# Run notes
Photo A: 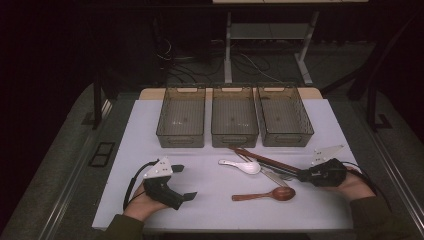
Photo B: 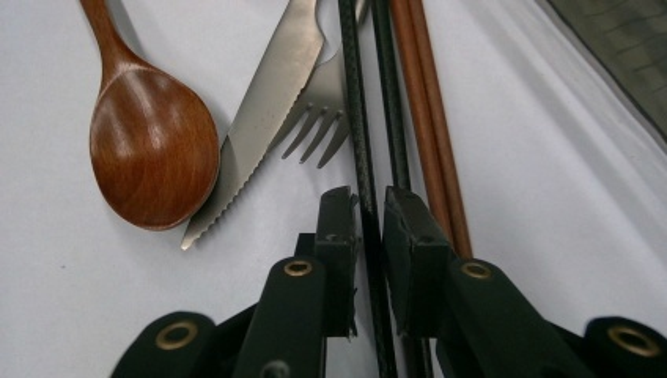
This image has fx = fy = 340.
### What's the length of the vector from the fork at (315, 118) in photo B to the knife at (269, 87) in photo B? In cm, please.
2.2

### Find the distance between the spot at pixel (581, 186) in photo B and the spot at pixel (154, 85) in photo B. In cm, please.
15.2

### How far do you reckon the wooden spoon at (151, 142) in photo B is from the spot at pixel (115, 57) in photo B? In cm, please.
4.1

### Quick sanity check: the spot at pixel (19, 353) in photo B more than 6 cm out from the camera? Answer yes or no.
Yes.

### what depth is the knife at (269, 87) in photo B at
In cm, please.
12.9

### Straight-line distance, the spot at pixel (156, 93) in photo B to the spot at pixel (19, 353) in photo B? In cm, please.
8.8

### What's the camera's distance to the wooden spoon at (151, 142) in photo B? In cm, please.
11.2

